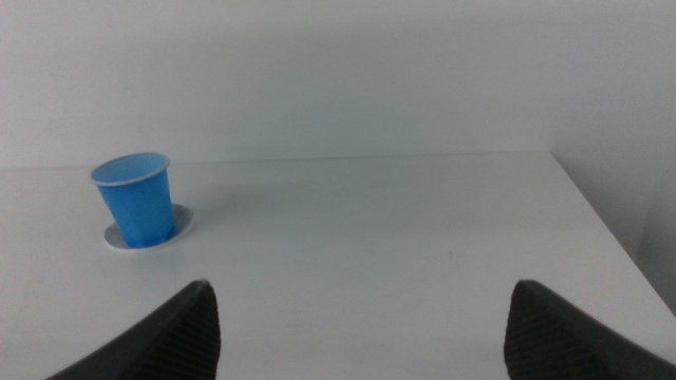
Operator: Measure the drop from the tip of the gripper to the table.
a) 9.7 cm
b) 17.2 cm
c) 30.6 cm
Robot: b
